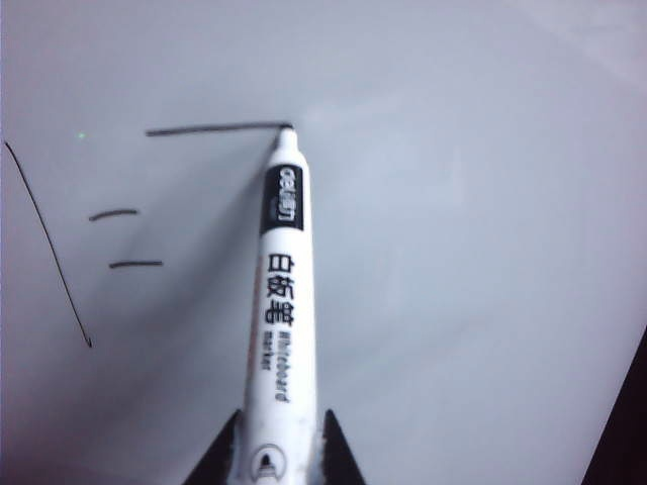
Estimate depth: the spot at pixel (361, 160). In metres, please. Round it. Roughly 0.17 metres from the viewpoint.
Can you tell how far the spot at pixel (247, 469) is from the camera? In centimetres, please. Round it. That's 8 centimetres.
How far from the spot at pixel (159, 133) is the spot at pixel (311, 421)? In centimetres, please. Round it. 13 centimetres or so.
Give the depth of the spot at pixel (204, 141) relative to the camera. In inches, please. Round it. Maybe 7 inches.
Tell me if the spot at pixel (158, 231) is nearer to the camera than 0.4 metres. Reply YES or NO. YES.
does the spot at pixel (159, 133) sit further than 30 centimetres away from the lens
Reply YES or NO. NO.
